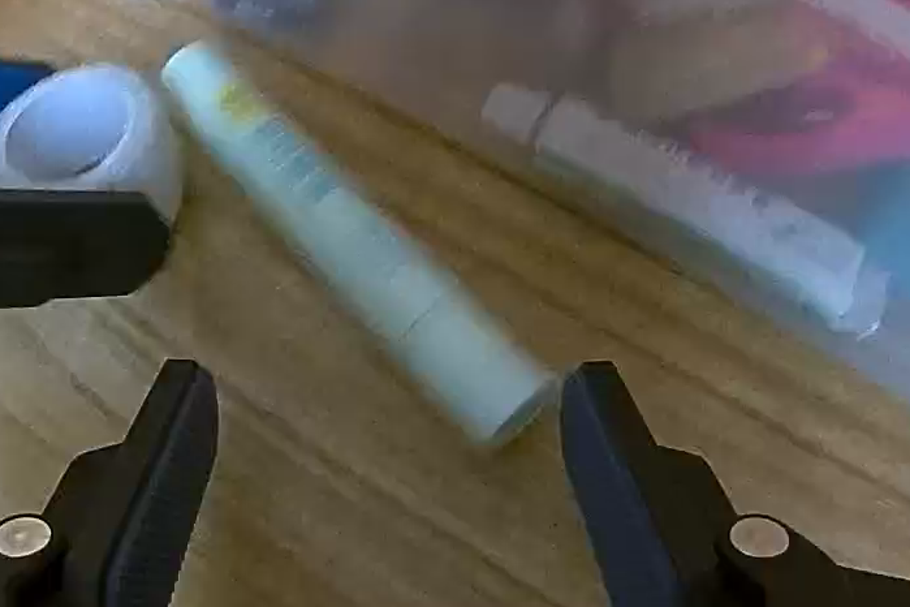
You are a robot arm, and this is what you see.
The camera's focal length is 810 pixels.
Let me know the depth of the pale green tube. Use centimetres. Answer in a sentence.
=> The distance between the lens and the pale green tube is 13.2 cm.
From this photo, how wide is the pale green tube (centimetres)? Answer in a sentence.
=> A grasp on the pale green tube requires a jaw opening of about 1.5 cm.
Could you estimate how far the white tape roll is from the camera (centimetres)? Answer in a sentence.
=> Seen from the camera, the white tape roll lies at a depth of 15.3 cm.
